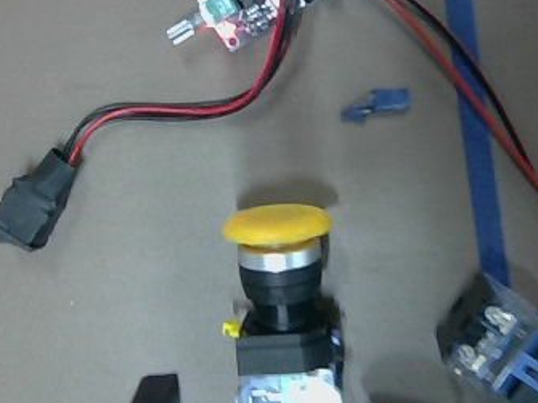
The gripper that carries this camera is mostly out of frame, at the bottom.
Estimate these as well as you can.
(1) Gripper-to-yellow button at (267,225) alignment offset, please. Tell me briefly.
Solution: Approximately 2.6 cm to the left and 1.6 cm up.
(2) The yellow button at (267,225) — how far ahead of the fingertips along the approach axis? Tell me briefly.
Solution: Estimated 9.2 cm.
